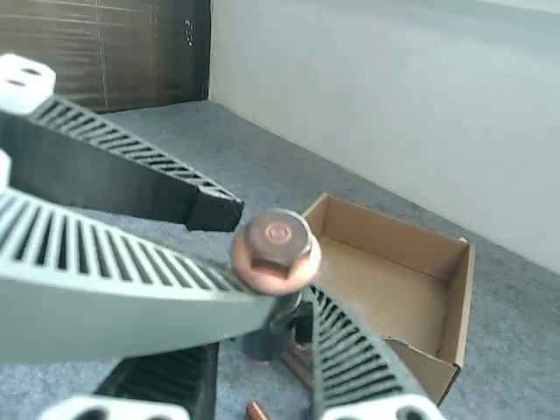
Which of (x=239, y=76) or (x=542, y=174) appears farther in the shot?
(x=239, y=76)

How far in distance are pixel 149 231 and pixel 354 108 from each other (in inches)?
12.91

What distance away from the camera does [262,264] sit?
9.5 centimetres

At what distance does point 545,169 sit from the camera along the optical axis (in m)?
0.417

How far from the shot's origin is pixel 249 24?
67.2cm

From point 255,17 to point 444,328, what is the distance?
1.847 ft

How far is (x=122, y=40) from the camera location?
71.3 cm

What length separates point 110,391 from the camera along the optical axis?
75 millimetres

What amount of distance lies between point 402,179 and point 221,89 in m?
0.423

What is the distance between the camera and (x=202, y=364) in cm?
8.7

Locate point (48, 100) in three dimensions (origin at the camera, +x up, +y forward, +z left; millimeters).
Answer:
(30, 109, 67)

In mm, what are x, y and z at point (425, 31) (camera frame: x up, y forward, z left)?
(211, 466, -159)

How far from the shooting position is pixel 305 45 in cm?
59.8

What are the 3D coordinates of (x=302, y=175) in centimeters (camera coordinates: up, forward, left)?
(5.3, 60.1, -1.8)

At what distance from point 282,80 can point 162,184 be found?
1.869 feet

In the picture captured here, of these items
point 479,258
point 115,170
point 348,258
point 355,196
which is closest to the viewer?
point 115,170

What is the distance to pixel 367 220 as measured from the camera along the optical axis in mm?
397

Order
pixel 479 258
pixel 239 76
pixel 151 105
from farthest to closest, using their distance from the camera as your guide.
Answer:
pixel 151 105 → pixel 239 76 → pixel 479 258

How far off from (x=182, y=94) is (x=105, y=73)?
0.516 feet

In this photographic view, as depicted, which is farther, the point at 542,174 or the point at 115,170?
the point at 542,174

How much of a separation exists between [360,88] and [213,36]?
1.148ft

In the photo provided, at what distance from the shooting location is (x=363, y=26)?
521 mm

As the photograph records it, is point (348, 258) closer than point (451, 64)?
Yes
